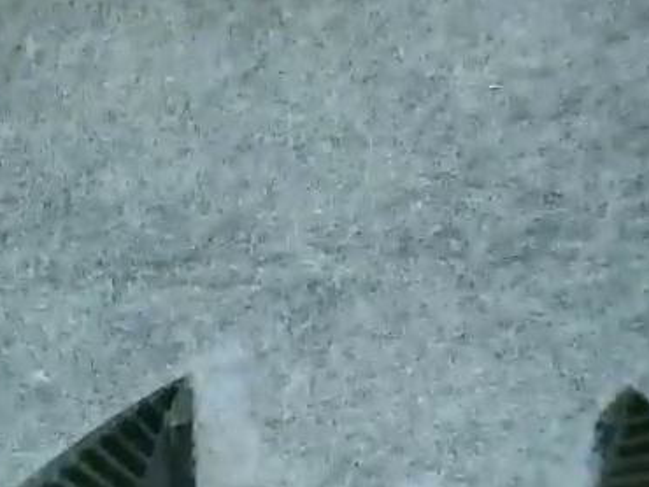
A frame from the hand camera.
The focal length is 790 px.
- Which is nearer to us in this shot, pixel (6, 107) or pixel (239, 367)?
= pixel (239, 367)
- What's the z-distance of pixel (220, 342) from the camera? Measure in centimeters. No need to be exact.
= 22
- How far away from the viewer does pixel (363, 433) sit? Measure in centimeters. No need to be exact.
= 21
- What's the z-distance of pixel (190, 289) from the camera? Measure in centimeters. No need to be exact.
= 23
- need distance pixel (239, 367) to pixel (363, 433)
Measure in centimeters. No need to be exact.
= 4
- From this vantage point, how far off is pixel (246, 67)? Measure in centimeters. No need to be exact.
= 24
